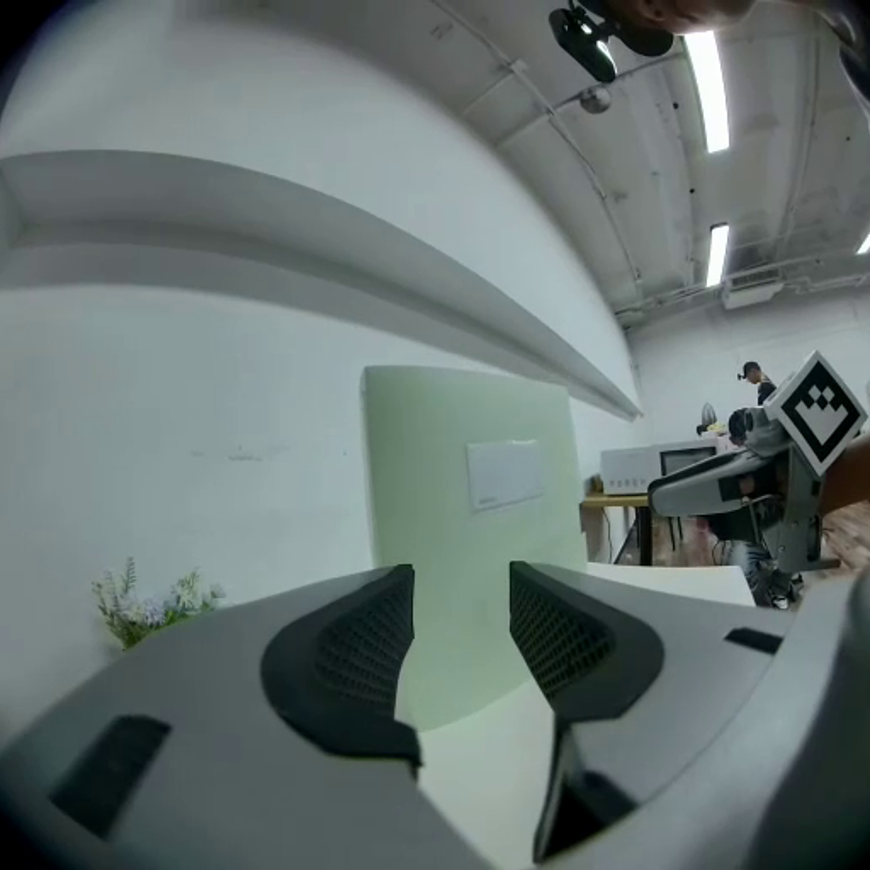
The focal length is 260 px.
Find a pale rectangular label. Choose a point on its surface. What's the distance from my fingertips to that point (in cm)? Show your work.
Where the fingertips would meet: at (476, 553), depth ~ 11.0 cm
Pale rectangular label: at (505, 474), depth ~ 22.6 cm
Forward = object depth - fingertip depth = 22.6 - 11.0 = 11.6 cm
Right of the fingertips ~ 3.4 cm
Down from the fingertips ~ -1.8 cm
Straight-line distance = sqrt(forward**2 + right**2 + down**2) = sqrt(11.6**2 + 3.4**2 + (-1.8)**2) = 12.2 cm
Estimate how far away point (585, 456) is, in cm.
149.0
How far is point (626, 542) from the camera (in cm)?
209.0
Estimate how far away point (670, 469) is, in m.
1.036
